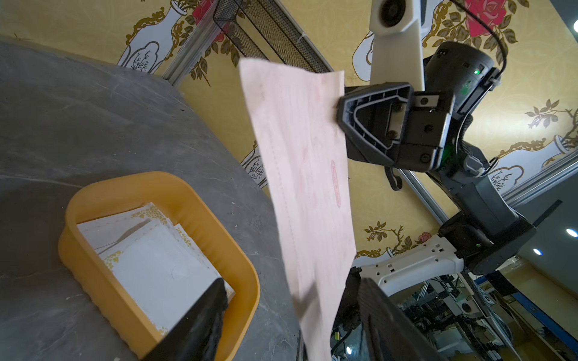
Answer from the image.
[request] My fingers need to get to the stationery paper at x=292, y=98. Left or right, up or down, forward or back, by how much each?
[reply] 0.1 cm right / 7.6 cm up / 3.2 cm forward
